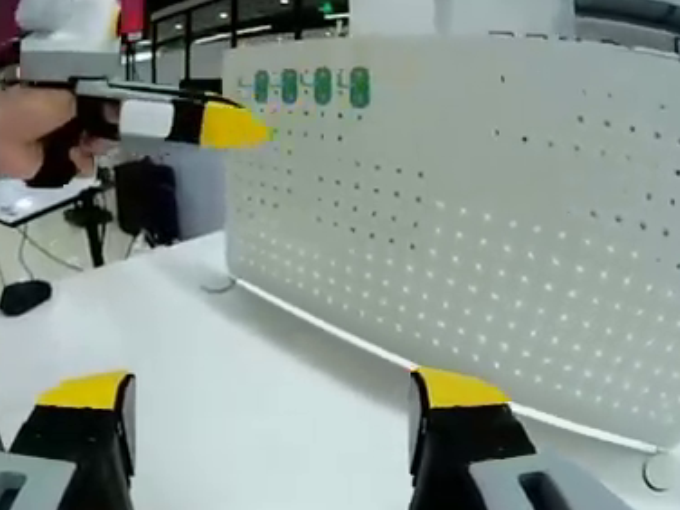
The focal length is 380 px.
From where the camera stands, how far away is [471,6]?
2244 mm

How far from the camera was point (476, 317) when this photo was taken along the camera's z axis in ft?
1.278

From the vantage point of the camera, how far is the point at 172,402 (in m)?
0.363

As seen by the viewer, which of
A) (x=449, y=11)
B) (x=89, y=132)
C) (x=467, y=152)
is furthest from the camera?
(x=449, y=11)

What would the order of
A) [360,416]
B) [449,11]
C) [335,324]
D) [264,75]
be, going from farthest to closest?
[449,11] → [335,324] → [264,75] → [360,416]

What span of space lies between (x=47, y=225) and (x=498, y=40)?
3.536 metres

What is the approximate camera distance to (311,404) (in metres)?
0.394

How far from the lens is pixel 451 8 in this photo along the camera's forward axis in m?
2.332

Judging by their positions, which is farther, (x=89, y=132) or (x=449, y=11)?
(x=449, y=11)

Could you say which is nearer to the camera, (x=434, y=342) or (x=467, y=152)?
(x=467, y=152)

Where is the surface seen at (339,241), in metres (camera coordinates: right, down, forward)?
(-0.001, -0.016, 0.471)

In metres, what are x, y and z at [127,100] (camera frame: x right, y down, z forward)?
(-0.129, -0.093, 0.194)

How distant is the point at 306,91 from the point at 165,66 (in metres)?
5.535

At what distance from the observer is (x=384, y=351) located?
1.593 feet

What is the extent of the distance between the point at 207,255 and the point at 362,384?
1.392ft

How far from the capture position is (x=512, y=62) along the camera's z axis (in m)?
0.288

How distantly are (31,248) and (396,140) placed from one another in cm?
296.4

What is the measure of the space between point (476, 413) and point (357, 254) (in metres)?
0.378

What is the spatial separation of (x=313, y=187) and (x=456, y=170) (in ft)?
0.611

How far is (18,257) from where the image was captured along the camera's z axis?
2032 mm

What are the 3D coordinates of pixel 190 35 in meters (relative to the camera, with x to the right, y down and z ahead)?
(-1.930, -2.928, 4.212)

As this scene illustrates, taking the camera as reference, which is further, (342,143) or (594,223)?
(342,143)

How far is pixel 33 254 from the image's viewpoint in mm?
2121
